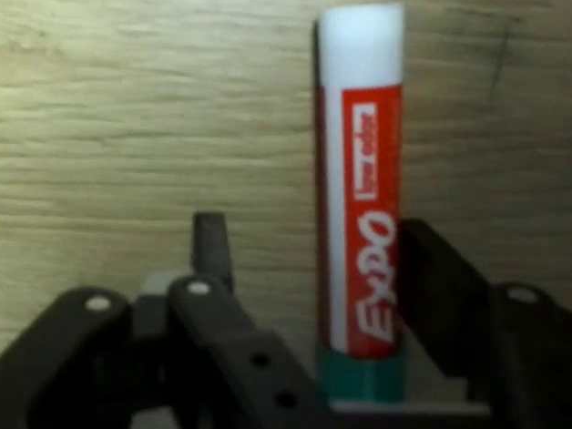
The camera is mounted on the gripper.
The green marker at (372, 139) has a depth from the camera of six inches.
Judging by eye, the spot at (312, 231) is seven inches from the camera.
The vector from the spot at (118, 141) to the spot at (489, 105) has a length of four inches.
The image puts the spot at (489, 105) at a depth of seven inches.
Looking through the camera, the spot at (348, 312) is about seven inches away.
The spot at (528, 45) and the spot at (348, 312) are three inches apart.
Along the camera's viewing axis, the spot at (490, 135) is seven inches out.
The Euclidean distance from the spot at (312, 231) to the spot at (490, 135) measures two inches.
